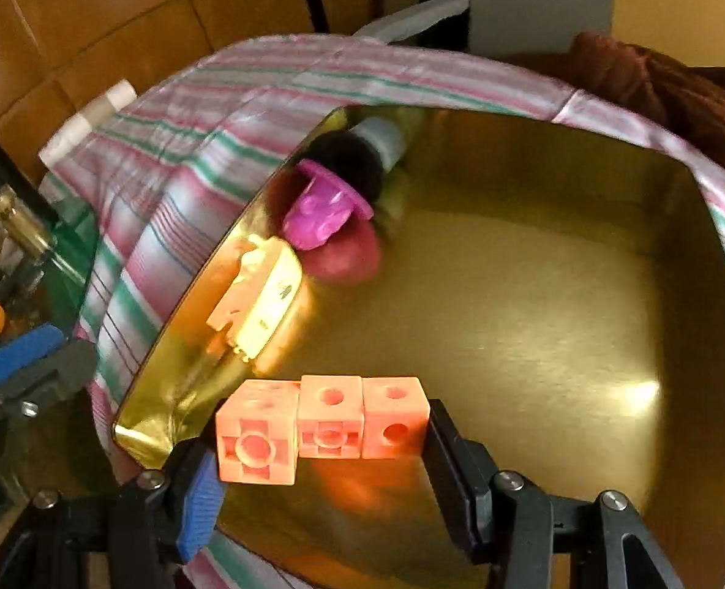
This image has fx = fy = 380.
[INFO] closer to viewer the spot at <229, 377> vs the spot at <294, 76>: the spot at <229, 377>
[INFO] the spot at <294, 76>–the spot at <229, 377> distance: 44.6 centimeters
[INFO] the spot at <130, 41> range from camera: 59.9 centimeters
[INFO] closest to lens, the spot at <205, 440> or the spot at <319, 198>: the spot at <205, 440>
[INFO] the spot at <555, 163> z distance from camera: 23.9 centimeters
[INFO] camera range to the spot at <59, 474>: 18.3 centimeters
